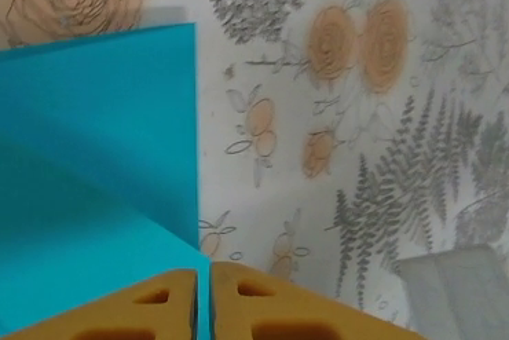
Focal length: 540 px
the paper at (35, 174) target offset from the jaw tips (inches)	left by 1.3; up by 0.4; forward by 0.8
